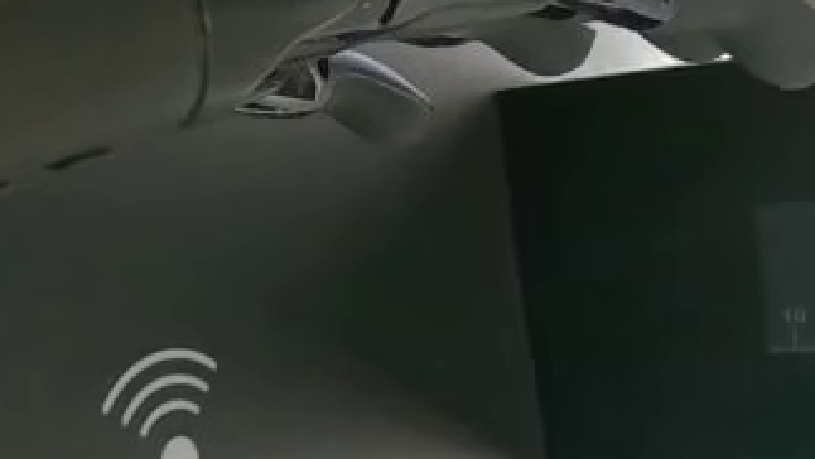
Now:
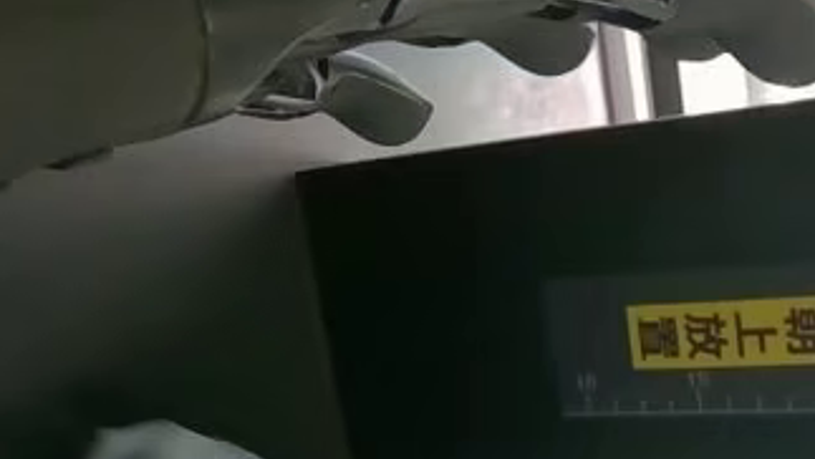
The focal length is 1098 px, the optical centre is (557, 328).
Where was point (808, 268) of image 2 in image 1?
out of view
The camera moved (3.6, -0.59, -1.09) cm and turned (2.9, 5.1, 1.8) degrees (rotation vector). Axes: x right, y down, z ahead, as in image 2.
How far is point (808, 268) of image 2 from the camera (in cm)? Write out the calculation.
Same point in image 1: out of view, so can't triangulate
Depth ≈ 34.2 cm
